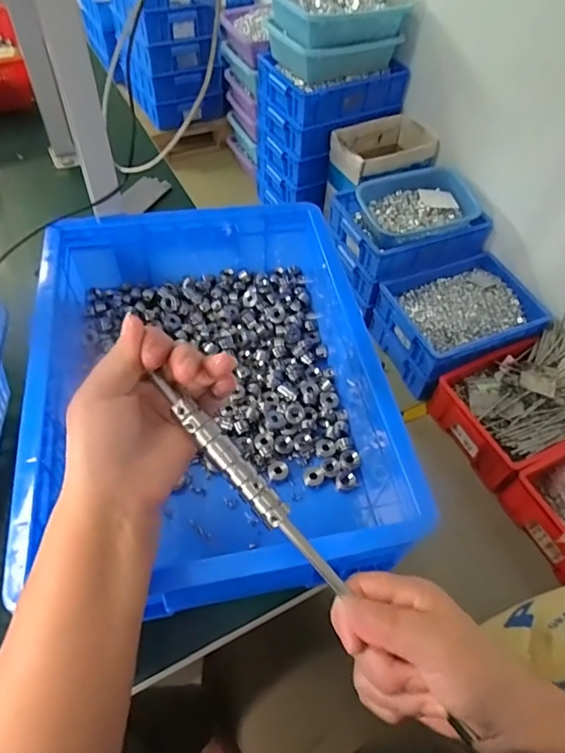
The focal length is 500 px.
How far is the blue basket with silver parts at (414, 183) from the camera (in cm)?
158.3
